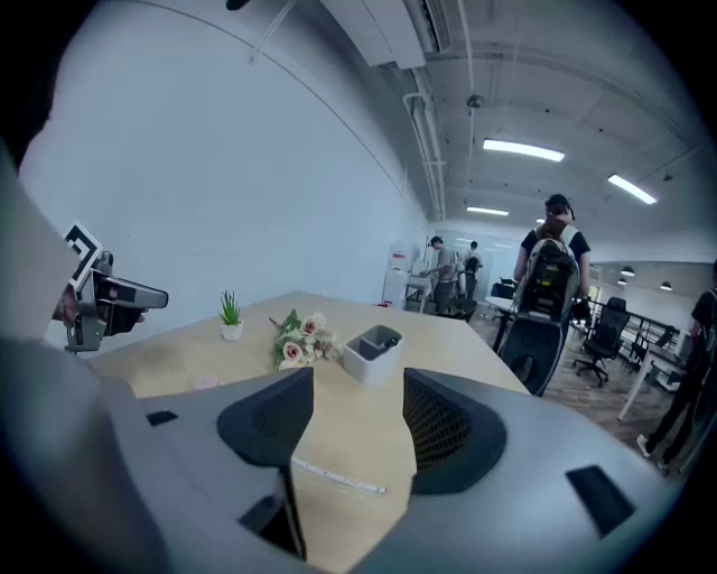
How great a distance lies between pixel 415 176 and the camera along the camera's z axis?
10.462 ft

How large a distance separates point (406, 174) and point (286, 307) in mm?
3160

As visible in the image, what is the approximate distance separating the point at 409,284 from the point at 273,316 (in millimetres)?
2782

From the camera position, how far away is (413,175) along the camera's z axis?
10.170 feet

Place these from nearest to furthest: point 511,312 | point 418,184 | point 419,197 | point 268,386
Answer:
point 268,386
point 511,312
point 418,184
point 419,197

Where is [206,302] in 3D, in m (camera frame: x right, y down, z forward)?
(-0.669, 0.069, 0.606)

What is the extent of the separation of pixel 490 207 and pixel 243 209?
18.542ft

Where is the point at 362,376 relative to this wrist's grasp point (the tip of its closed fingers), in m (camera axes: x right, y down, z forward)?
(0.019, 0.133, 0.220)

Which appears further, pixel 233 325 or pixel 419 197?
pixel 419 197

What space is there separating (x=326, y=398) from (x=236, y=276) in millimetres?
737

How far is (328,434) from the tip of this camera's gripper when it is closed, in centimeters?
20.2

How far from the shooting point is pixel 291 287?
1051 mm

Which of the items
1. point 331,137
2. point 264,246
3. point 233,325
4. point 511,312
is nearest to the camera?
point 233,325

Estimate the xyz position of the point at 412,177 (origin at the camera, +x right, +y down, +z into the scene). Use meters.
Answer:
(1.173, -2.279, 3.079)

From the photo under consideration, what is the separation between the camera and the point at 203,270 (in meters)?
0.577

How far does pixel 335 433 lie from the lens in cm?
21.0

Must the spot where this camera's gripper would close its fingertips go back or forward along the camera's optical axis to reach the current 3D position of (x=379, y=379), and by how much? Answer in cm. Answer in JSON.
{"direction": "forward", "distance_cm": 24.0}

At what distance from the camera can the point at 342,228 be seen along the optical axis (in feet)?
4.657

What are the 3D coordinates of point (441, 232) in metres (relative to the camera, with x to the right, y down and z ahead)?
(2.470, -1.565, 4.469)

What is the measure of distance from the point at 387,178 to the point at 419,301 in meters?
2.485

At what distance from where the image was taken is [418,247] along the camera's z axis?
4.314 meters

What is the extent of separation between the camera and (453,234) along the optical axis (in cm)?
430.9

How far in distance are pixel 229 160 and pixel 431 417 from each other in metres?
1.010

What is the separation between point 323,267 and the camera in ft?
4.234

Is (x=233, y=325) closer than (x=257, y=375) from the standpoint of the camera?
No

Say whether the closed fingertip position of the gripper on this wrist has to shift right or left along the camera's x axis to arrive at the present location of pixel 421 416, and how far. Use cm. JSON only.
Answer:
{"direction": "right", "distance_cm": 4.6}

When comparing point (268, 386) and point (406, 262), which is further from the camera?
point (406, 262)
